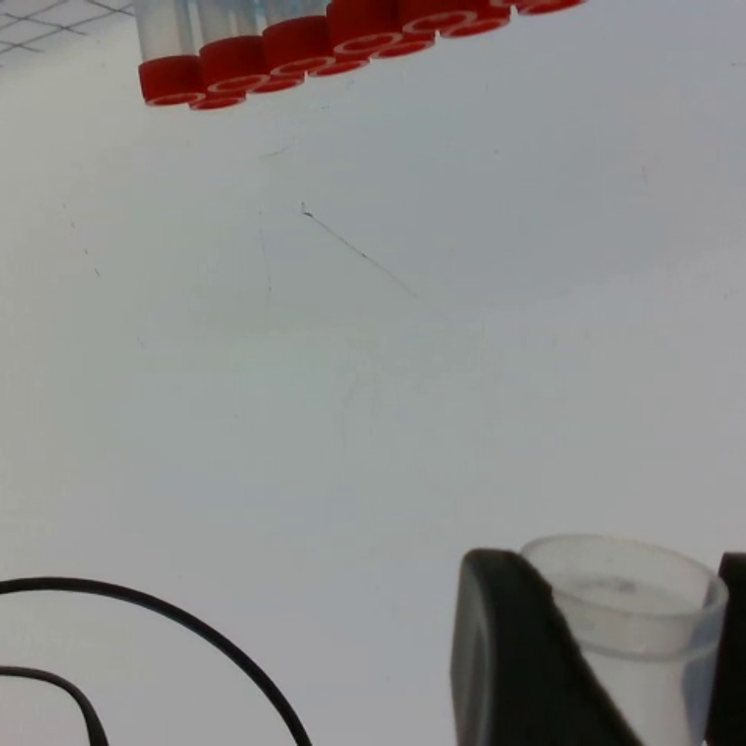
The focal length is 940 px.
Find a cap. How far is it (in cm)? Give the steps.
Position in the image: (171, 81)
Opposite edges: (142, 85), (200, 77)
Size in pixels = sqrt((200 - 142)^2 + (85 - 77)^2) = 59 px
True size ≈ 2.8 cm
Distance from the camera = focal length * true size / size in pixels = 940 * 2.8 / 59 = 44.6 cm
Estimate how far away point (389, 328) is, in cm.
62.2
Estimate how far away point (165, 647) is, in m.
0.792
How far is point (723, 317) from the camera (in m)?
0.508
